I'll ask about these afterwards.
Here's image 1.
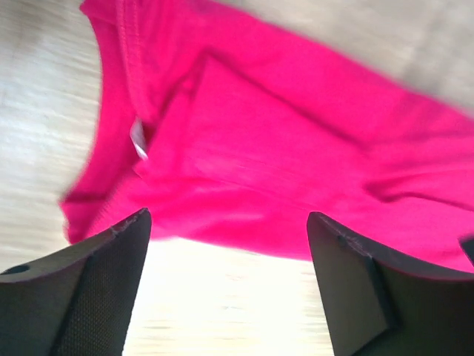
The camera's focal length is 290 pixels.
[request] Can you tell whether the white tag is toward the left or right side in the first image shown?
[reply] Left
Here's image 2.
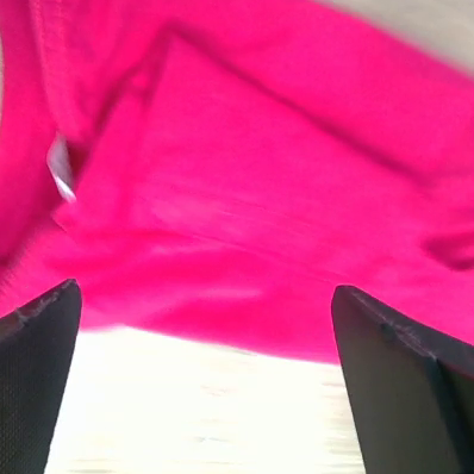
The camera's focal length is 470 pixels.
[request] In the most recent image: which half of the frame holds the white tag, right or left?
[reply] Left
